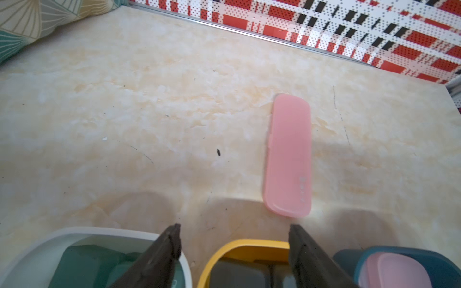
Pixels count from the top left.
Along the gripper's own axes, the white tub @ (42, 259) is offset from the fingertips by 7.0 inches left, 2.9 inches down and 1.1 inches forward.
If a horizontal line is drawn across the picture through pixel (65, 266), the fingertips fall above it.
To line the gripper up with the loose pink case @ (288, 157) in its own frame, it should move 3.7 inches right and 2.3 inches down.
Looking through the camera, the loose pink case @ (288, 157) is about 10.9 inches away.
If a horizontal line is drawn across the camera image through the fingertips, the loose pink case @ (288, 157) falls above it.
